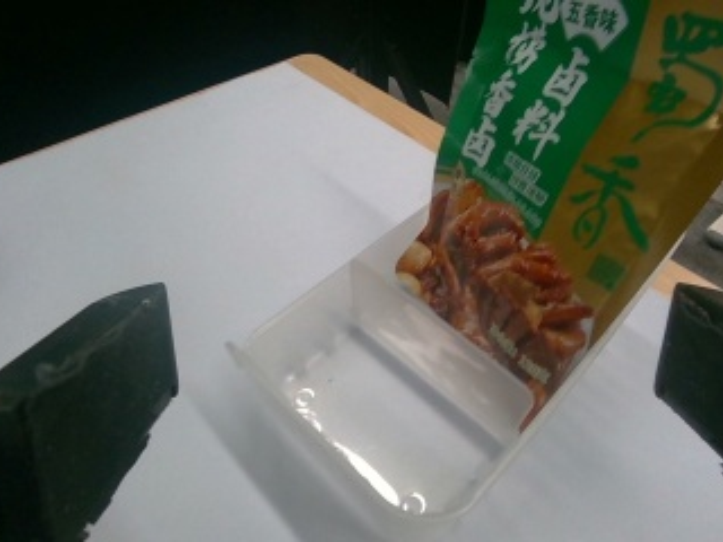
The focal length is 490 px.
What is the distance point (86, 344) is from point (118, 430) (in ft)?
0.046

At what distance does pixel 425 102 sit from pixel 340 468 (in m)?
1.396

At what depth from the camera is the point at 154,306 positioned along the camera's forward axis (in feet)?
0.265

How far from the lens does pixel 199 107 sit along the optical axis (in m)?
0.528

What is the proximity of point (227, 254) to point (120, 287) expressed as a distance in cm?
8.0

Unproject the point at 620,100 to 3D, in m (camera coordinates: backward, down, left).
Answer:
(-0.200, -0.071, -0.107)

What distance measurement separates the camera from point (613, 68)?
0.201 m

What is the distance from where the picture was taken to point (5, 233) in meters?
0.406

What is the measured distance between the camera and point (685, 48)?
0.573 feet

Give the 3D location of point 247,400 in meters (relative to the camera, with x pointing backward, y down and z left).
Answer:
(-0.302, 0.079, 0.070)

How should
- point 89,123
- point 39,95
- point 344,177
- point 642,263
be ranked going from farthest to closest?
point 89,123
point 39,95
point 344,177
point 642,263

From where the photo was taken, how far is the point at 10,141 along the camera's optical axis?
38.84 inches

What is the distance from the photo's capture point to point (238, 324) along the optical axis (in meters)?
0.340

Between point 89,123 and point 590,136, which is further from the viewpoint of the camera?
point 89,123

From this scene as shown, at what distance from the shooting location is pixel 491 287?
0.890ft

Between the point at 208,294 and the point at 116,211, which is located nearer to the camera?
the point at 208,294

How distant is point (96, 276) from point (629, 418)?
37.9 centimetres

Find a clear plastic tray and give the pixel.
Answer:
(392, 416)
